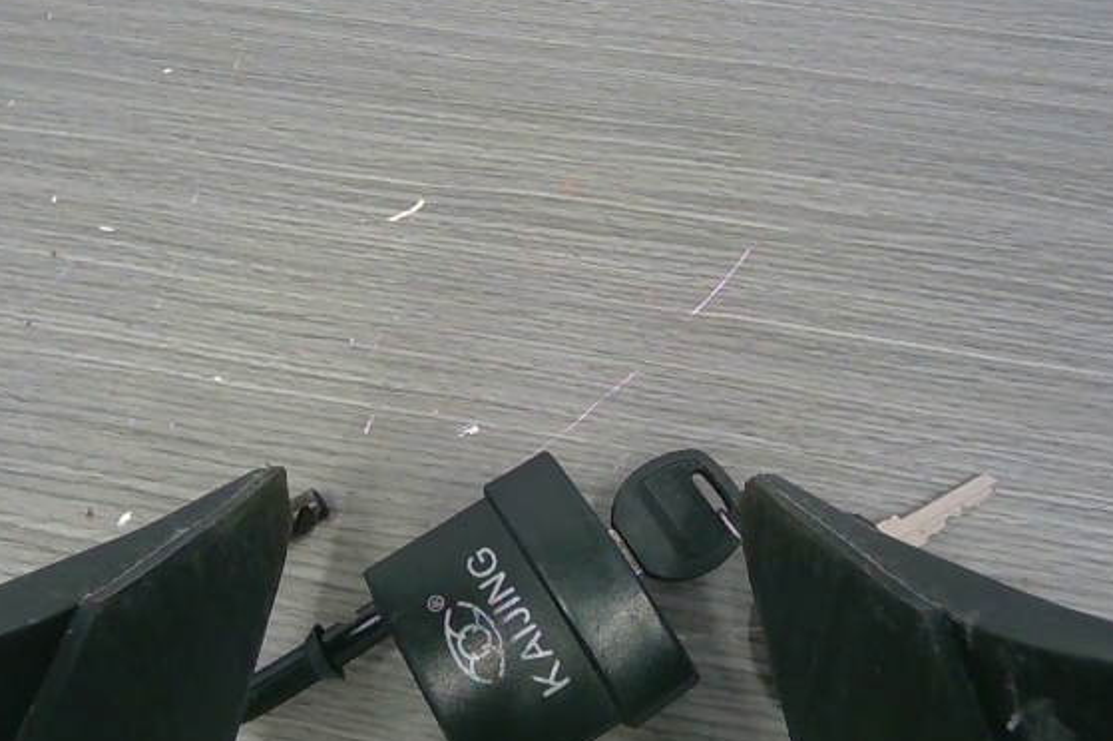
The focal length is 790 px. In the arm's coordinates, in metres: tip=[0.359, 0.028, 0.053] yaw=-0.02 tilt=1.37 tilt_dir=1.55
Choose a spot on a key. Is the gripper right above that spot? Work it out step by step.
Key: pixel (916, 526)
Going straight down, the gripper lands at: (512, 515)
Gap right in the picture ≈ 0.096 m
Gap up in the picture ≈ 0.005 m
Picture right, in the arm's axes = (cos(yaw), sin(yaw)) = (cos(-0.02), sin(-0.02)) = (1.000, -0.020)
Picture up, in the arm's axes = (-sin(yaw), cos(yaw)) = (0.020, 1.000)
Move = gap right · picture right + gap up · picture up = 0.096 · (1.000, -0.020) + 0.005 · (0.020, 1.000) = (0.096, 0.003) m
Target = tip + move = (0.359, 0.028) + (0.096, 0.003) = (0.455, 0.031) m
Length of the move = √(0.096² + 0.003²) = 0.096 m
Lined up (within 0.02 m)? 0.096 ≥ 0.02, so no
